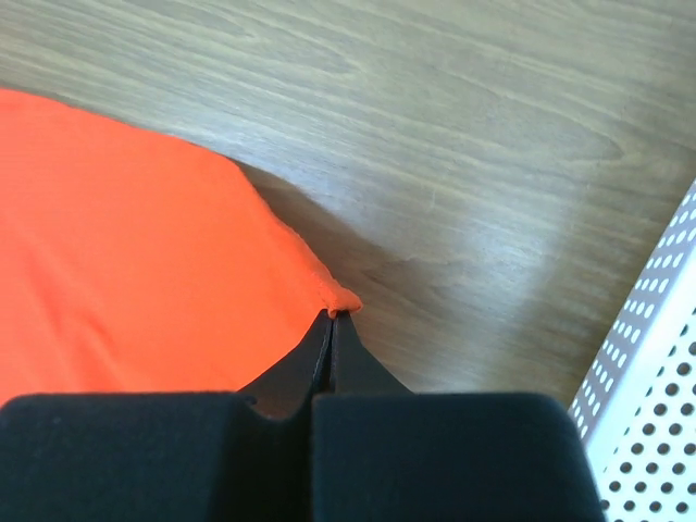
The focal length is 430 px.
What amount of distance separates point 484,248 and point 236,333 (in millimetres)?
150

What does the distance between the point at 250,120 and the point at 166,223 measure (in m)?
0.080

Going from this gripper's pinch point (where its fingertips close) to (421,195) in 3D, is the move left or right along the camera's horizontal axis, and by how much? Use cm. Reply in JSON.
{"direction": "right", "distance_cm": 4.5}

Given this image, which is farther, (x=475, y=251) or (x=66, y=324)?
(x=66, y=324)

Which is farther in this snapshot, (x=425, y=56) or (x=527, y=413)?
(x=425, y=56)

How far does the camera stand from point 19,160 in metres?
0.273

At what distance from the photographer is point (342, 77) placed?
0.243m

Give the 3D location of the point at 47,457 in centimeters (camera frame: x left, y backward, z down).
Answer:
(2.2, -3.1, 1.4)

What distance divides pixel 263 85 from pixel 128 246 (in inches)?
5.05

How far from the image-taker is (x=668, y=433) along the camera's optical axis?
219mm

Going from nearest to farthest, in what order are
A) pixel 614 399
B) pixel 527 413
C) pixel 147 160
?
pixel 527 413 < pixel 614 399 < pixel 147 160

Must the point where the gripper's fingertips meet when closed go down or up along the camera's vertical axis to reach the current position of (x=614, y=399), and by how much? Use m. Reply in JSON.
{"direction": "down", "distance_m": 0.031}

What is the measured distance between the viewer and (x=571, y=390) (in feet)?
0.758

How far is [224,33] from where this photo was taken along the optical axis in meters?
0.254

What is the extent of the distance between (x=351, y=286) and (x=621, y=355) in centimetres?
13.6

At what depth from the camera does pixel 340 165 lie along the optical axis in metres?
0.247

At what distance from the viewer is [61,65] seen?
10.88 inches

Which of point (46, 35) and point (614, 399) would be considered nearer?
point (614, 399)

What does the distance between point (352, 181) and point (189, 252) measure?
0.106 m

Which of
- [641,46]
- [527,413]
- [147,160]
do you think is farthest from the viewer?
[147,160]

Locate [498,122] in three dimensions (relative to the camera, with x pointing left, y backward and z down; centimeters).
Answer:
(-7.9, -22.9, -7.6)

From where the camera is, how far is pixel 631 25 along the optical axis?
214 millimetres

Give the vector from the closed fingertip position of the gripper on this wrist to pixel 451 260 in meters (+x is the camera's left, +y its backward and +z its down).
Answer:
(-0.062, -0.089, -0.021)

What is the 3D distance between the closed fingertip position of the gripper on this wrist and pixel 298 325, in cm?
9.9

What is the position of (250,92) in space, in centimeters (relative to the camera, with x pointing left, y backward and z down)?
(5.9, -25.3, -10.1)

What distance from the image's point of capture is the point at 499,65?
0.744ft

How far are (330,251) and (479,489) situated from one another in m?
0.224
